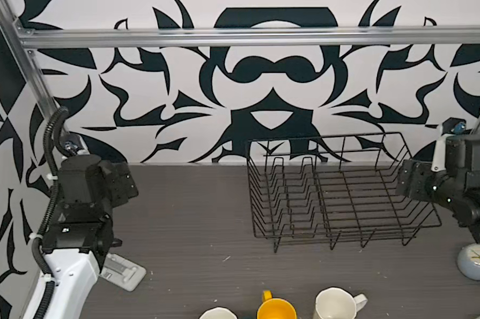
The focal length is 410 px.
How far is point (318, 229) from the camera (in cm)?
101.5
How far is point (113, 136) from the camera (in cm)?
119.5
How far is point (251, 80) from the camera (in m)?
1.071
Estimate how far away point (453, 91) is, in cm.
109.0
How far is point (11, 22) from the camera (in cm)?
91.5
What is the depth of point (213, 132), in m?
1.185
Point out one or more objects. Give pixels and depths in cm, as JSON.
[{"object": "cream white mug", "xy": [335, 309], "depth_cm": 88.8}]
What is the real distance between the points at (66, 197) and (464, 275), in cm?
89.9
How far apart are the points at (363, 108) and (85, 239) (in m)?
0.861
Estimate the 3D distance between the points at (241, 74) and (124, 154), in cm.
45.9
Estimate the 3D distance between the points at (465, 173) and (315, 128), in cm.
65.0
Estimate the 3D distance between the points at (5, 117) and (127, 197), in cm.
42.9
